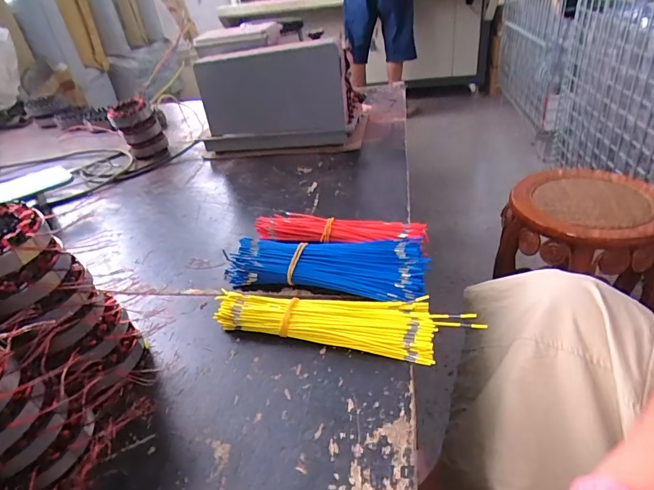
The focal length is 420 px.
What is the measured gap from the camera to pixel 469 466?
0.453 metres

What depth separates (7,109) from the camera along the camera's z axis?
1.352 m

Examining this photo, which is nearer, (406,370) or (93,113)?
(406,370)

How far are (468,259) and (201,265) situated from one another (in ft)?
3.428

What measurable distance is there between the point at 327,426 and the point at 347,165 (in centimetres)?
54.1

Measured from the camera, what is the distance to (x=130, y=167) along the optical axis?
945 millimetres

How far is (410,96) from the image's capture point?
250.8 cm

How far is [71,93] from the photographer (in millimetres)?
1537

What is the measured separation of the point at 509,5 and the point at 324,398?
8.190 feet

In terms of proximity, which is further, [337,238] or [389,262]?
[337,238]

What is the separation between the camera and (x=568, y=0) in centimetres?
155.7

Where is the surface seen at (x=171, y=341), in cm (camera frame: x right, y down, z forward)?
(-17.5, 10.9, 47.2)

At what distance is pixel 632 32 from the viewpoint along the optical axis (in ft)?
3.380

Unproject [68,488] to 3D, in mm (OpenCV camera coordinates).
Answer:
(-218, 205, 351)

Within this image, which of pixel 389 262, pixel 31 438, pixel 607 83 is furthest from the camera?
pixel 607 83

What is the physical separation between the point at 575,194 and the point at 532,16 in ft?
4.400

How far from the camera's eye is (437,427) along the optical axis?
940 mm

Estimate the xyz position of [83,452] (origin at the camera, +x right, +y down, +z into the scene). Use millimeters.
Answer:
(-215, 183, 368)

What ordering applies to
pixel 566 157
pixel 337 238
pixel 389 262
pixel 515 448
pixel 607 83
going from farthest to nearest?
pixel 566 157, pixel 607 83, pixel 337 238, pixel 389 262, pixel 515 448

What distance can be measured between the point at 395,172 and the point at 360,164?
0.234 feet

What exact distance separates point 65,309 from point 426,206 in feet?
4.317

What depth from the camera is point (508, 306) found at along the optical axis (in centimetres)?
52.4

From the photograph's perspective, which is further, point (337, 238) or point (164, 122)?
point (164, 122)
